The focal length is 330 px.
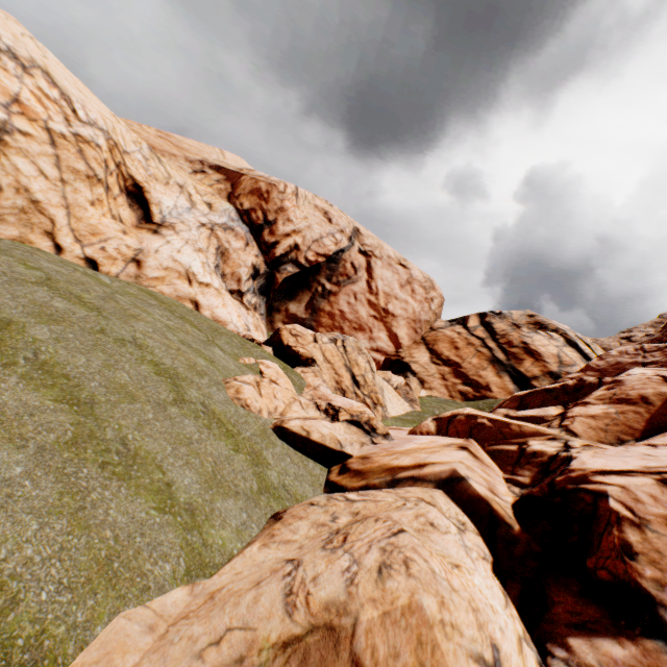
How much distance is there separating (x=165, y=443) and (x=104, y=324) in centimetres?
530

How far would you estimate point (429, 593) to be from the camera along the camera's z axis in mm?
4602

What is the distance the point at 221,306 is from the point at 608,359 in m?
32.7

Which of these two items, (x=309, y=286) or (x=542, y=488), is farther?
(x=309, y=286)

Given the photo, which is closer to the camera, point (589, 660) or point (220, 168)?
point (589, 660)

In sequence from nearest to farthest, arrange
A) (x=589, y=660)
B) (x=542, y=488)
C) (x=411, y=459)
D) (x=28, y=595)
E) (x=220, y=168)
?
(x=28, y=595) → (x=589, y=660) → (x=542, y=488) → (x=411, y=459) → (x=220, y=168)

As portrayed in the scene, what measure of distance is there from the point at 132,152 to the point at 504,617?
28.9m

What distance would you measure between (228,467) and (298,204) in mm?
28007

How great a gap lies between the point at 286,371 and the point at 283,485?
898 cm

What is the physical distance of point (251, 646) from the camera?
13.9 ft

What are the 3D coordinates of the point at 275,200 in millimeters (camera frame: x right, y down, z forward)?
(-5217, -11984, 30078)

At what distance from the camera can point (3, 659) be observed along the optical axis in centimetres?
397

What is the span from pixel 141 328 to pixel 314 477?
26.7 feet

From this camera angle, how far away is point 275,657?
13.4ft

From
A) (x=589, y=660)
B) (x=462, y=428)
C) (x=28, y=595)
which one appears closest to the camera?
(x=28, y=595)

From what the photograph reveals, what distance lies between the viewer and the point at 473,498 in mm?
9180

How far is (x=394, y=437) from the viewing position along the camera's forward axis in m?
15.6

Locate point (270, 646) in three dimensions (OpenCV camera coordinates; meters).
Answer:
(-0.79, 3.94, 4.20)

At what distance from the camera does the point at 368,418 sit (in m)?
14.8

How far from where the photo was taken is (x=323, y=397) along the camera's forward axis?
16.3 meters

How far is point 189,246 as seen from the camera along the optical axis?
79.3ft

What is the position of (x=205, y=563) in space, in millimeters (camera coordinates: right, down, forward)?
(-2452, 4414, 6406)
